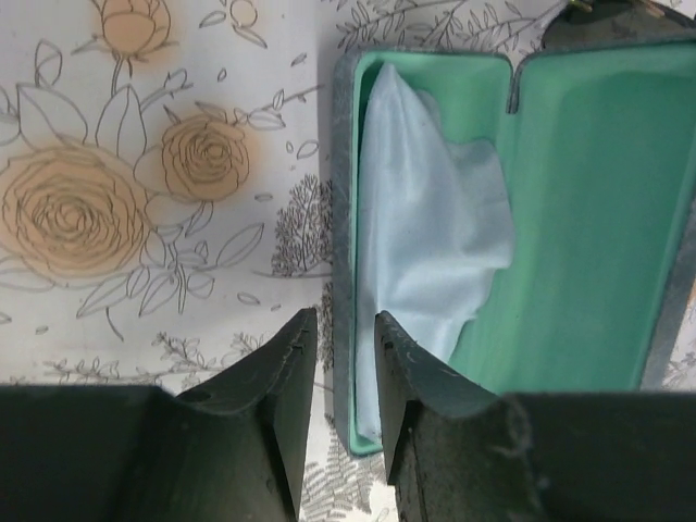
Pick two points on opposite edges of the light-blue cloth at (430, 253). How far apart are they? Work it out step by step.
Physical size ≈ 5.8 cm
Opposite edges: (358, 252), (512, 256)
Apparent size = √((512 − 358)² + (256 − 252)²) = 154 px
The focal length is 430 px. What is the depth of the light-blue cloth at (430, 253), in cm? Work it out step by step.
Distance from the camera = focal length × physical size ÷ apparent size = 430 × 5.8 ÷ 154 = 16.2 cm
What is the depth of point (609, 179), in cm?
12.9
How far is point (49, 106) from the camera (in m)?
0.110
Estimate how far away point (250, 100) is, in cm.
13.2
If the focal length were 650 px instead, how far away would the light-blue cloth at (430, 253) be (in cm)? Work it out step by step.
Distance from the camera = focal length × physical size ÷ apparent size = 650 × 5.8 ÷ 154 = 24.5 cm
